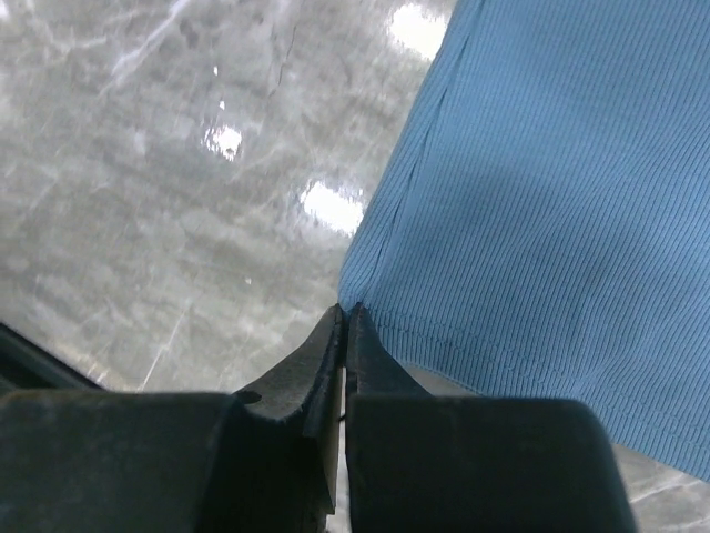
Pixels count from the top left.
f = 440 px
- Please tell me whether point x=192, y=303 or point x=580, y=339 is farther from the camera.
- It would be point x=192, y=303.
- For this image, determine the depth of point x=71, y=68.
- Close to 15.0 centimeters.
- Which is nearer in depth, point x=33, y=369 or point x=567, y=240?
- Point x=567, y=240 sits closer.
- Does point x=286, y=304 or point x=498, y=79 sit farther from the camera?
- Point x=286, y=304 is deeper.
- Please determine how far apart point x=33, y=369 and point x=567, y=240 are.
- Straight line: 21.9 centimeters.
